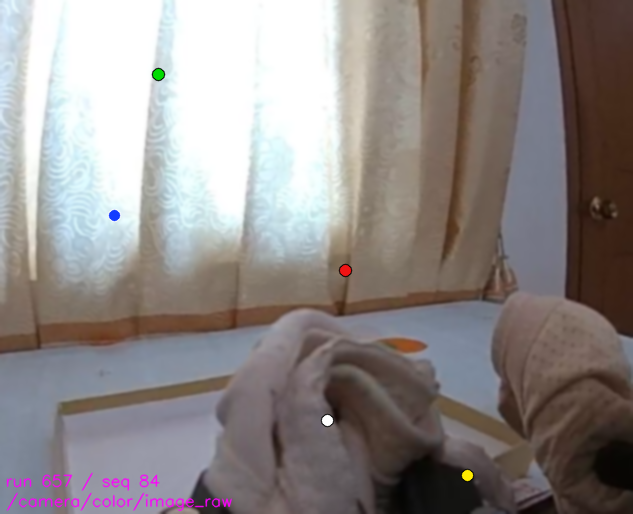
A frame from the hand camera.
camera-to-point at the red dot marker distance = 31.9 inches
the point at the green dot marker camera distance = 24.9 inches
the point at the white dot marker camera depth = 3.4 inches
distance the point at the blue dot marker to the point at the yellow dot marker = 25.6 inches
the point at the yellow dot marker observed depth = 3.4 inches
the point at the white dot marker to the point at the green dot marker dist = 25.8 inches
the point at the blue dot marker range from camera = 25.5 inches
